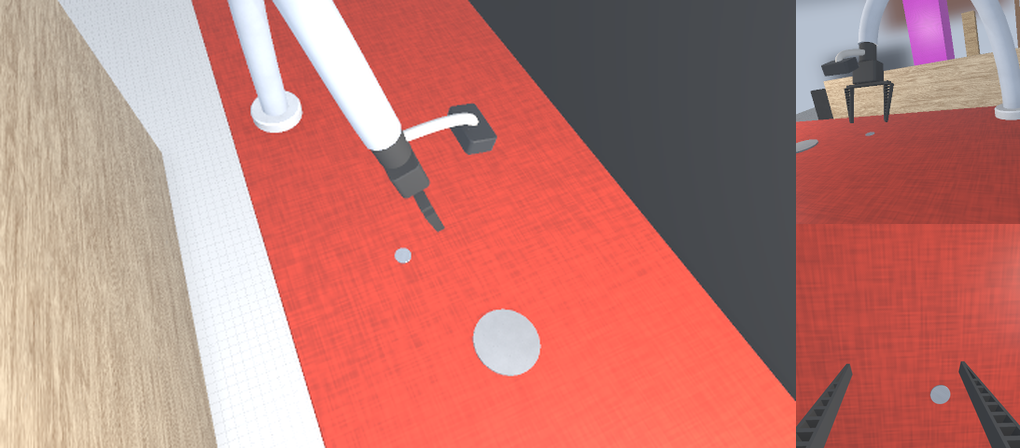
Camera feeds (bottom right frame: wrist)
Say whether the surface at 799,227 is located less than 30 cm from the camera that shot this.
Yep.
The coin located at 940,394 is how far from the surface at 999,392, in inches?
Measured in 3D, the distance from the surface at 999,392 to the coin located at 940,394 is 3.0 in.
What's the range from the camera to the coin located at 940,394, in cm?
The estimated depth of the coin located at 940,394 from the camera is 18.9 cm.
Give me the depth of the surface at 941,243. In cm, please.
The range from the camera to the surface at 941,243 is 16.1 cm.
